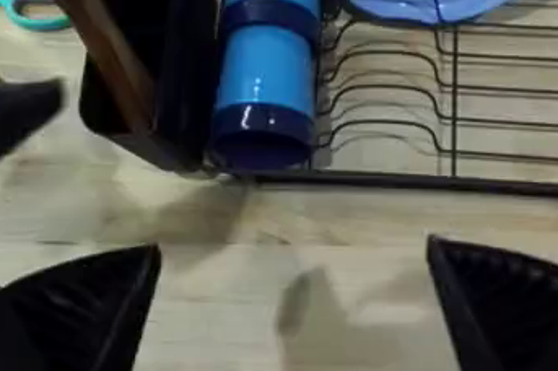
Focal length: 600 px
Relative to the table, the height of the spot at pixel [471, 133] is 0 millimeters.
